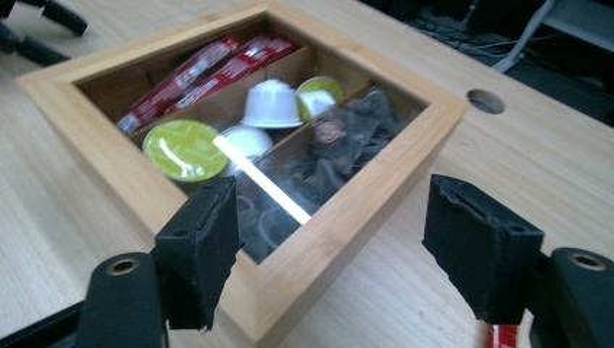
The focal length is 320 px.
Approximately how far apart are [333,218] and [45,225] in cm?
22.1

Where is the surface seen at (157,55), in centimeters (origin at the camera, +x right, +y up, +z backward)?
(-12.2, 9.8, -25.7)

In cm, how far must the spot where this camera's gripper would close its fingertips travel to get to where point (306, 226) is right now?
5.9

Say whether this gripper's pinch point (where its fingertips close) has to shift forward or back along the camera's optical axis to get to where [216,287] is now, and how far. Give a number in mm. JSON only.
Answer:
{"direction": "back", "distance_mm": 35}

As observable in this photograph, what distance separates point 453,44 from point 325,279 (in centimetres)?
200.5

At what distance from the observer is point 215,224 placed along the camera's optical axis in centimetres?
7.5

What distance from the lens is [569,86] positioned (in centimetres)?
166.9

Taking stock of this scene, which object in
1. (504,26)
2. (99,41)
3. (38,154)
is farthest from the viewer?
(504,26)

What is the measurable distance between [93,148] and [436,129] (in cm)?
23.6

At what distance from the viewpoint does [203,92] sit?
259mm

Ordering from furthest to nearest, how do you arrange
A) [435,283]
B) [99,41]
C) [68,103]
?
[99,41] > [435,283] > [68,103]

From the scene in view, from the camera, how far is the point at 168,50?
0.860ft

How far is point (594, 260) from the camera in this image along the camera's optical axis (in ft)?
0.202

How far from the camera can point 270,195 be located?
0.207 m

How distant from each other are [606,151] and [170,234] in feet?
1.608

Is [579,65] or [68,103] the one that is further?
[579,65]

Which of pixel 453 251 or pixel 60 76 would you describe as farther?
pixel 60 76

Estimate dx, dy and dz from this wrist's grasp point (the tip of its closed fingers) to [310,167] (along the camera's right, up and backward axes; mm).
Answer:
(-5, 14, -121)

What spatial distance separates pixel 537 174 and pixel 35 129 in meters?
0.502

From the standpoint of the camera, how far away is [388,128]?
25.4cm

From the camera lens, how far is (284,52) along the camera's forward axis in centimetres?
30.7

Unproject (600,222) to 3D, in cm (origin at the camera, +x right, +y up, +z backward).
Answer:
(28.4, -4.6, -30.1)

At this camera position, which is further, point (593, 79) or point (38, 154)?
point (593, 79)

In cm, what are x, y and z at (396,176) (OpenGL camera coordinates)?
(5.8, -0.1, -20.1)

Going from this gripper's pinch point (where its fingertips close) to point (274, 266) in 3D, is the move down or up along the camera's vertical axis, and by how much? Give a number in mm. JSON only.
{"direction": "down", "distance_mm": 36}

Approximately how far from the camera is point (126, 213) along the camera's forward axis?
0.217 metres

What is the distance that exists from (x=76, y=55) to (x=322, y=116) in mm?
324
